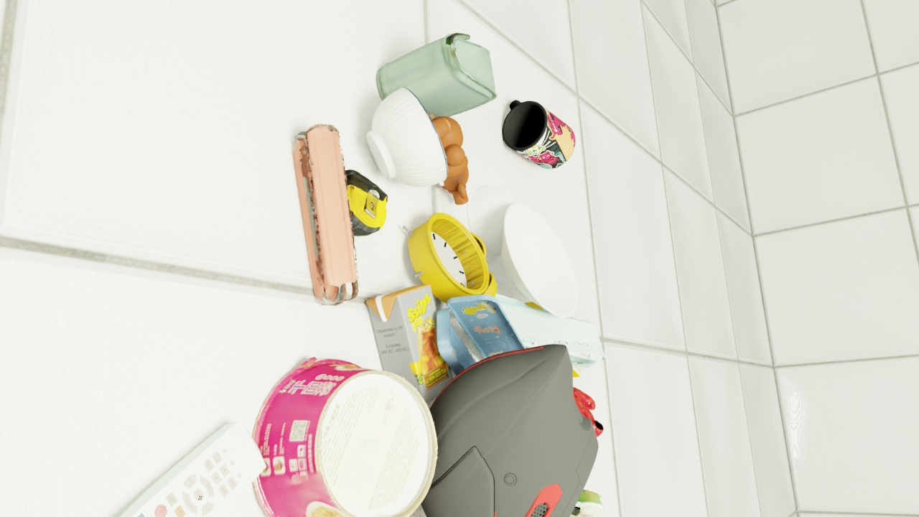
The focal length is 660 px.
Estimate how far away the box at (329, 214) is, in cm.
68.4
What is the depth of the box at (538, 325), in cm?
90.6
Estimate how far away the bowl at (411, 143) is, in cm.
76.6
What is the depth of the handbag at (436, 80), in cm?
82.4
